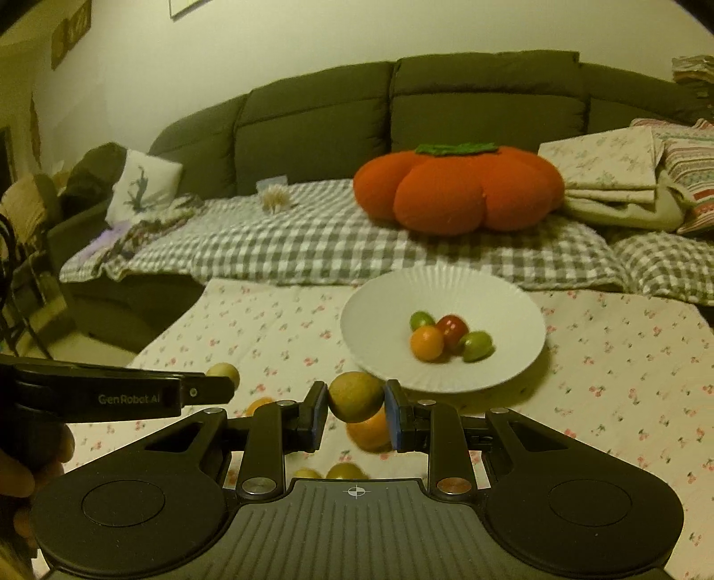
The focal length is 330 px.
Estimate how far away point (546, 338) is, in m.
0.328
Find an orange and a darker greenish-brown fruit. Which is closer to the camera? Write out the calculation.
Orange: pixel (427, 342), depth ≈ 30.7 cm
Darker greenish-brown fruit: pixel (356, 397), depth ≈ 12.5 cm
Depths: 12.5 < 30.7
Closer to the camera: darker greenish-brown fruit
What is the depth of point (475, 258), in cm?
43.0
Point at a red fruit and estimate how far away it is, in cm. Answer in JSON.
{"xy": [452, 329], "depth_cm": 31.4}
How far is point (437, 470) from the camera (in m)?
0.063
